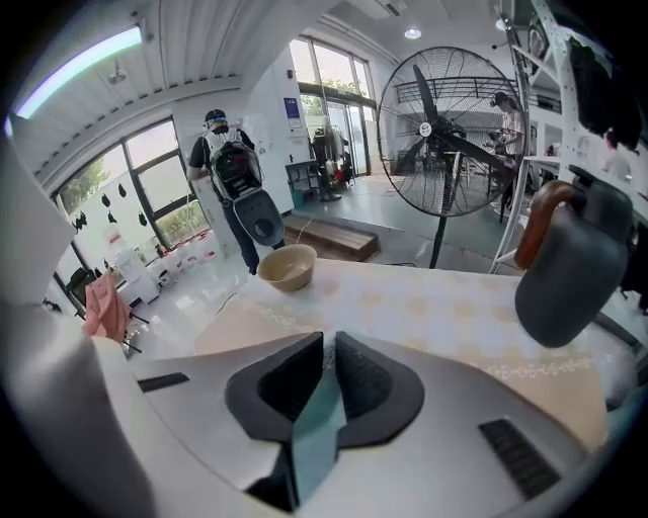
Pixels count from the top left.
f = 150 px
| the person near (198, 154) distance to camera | 80.2 centimetres. |
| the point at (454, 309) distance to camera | 18.8 centimetres. |
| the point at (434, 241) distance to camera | 82.8 centimetres. |
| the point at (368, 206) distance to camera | 209.4 centimetres. |
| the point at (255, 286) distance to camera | 31.5 centimetres. |
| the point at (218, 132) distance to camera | 80.2 centimetres. |
